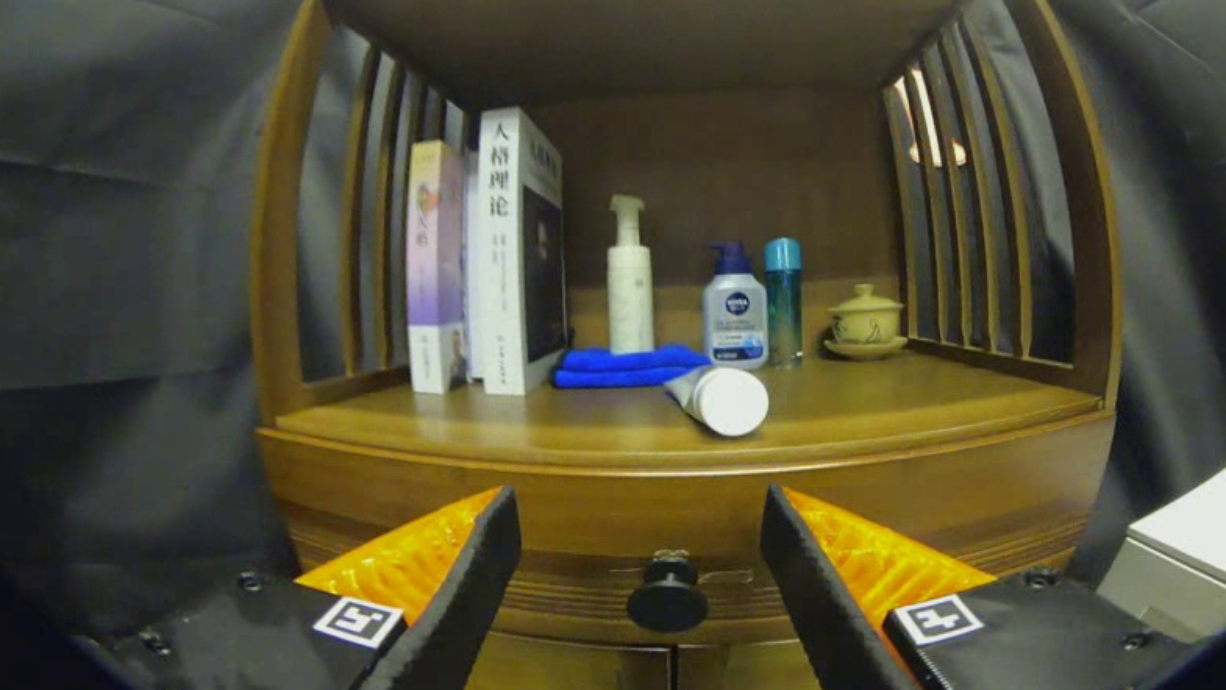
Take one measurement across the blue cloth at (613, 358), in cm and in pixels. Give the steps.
True size ≈ 12.1 cm
Endpoints: (564, 358), (706, 358)
Apparent size = 706 − 564 = 142 px
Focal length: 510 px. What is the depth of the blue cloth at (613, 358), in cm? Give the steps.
Distance = focal length × true size / apparent size = 510 × 12.1 / 142 = 43.5 cm
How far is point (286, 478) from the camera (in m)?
0.247
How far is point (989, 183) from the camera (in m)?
0.376
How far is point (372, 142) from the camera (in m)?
0.416
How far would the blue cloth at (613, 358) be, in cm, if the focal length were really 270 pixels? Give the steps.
Distance = focal length × true size / apparent size = 270 × 12.1 / 142 = 23.0 cm
